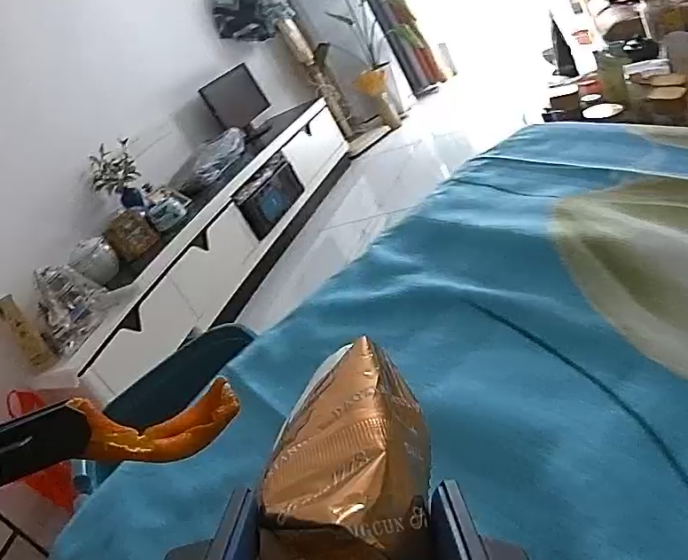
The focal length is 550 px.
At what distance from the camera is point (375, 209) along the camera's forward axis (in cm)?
235.5

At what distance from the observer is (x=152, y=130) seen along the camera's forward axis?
2.328m

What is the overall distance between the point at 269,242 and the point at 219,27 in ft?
4.682

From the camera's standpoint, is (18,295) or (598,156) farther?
(18,295)

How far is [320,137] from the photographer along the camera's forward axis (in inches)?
110.06

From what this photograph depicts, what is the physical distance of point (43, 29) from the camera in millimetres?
1904

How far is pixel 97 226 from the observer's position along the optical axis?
2.010 metres

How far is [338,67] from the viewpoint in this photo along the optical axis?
316.7 centimetres

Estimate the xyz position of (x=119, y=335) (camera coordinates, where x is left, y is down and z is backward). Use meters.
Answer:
(0.727, 0.163, -1.660)

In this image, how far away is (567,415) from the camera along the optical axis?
176 millimetres

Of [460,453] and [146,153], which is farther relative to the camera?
[146,153]

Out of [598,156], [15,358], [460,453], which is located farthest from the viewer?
[15,358]

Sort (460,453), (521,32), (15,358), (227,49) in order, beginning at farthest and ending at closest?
(521,32) → (227,49) → (15,358) → (460,453)

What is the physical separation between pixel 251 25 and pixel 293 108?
576 mm

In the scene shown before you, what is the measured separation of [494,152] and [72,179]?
197.7 centimetres

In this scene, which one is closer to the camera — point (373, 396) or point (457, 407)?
point (373, 396)

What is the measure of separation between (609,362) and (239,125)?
8.834 ft

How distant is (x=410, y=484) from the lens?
11.3 centimetres

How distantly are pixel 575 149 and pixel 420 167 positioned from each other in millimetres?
2250

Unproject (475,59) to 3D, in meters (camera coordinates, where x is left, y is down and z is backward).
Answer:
(-0.920, -1.600, -3.604)

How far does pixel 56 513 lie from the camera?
1540 millimetres

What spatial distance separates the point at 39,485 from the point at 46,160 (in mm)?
1210

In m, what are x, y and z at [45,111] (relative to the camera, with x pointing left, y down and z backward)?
(1.173, -0.717, -1.883)
